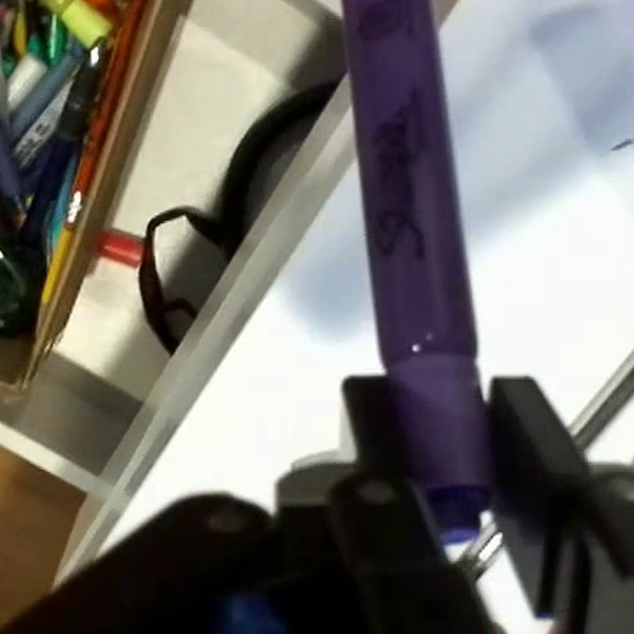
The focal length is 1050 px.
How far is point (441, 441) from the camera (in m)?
0.16
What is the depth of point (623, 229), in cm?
31.2
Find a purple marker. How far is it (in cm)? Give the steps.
Location: (394, 52)
Endpoints: (367, 238), (460, 226)
Apparent size = √((460 − 367)² + (238 − 226)²) = 94 px
Actual size ≈ 1.6 cm
Distance from the camera = focal length × actual size ÷ apparent size = 1050 × 1.6 ÷ 94 = 17.9 cm
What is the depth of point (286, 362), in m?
0.32
